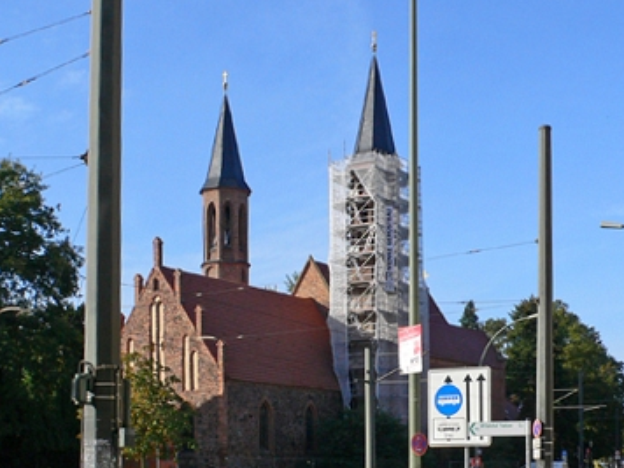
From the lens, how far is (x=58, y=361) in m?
62.1

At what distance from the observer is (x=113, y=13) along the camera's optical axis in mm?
16076

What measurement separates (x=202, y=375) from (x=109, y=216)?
65.1 meters

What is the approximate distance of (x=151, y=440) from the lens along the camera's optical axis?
58747mm

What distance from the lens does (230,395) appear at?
261ft

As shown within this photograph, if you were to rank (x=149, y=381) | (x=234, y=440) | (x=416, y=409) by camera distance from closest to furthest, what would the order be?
(x=416, y=409)
(x=149, y=381)
(x=234, y=440)

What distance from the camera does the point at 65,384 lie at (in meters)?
62.8

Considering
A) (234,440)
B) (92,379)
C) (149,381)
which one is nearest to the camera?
(92,379)

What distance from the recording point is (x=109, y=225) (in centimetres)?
1572

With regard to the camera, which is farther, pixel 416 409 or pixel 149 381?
pixel 149 381

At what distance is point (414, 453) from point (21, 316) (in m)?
42.5

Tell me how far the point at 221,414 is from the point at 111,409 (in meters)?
63.9

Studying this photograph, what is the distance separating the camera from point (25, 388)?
60492 mm

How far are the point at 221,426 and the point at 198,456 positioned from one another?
214cm

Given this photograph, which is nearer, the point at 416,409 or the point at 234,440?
the point at 416,409

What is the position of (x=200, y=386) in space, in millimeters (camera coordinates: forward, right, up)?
(80068, -6468, -8878)

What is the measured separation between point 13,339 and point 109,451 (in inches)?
1835

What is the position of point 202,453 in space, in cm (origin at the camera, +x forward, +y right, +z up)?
(7843, -623, -1249)

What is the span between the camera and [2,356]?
5982cm

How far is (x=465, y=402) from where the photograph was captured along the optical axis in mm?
20245

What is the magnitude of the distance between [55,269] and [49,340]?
13.2ft

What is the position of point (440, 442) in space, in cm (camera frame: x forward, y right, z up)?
(2061, 195, -315)

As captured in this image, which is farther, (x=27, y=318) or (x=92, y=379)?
(x=27, y=318)
